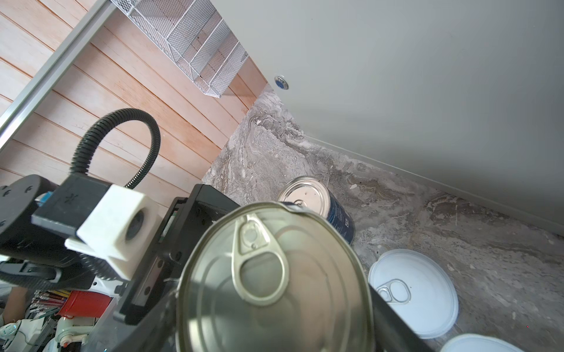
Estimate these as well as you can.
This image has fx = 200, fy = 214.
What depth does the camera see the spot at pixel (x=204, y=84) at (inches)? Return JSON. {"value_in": 23.9}
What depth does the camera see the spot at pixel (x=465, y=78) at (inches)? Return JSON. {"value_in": 5.5}
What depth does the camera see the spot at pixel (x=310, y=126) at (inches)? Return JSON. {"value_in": 15.5}
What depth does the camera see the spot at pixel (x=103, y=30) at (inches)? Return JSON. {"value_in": 19.3}
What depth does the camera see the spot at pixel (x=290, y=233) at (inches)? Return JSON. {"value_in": 3.2}
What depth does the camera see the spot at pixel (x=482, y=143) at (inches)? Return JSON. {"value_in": 6.8}
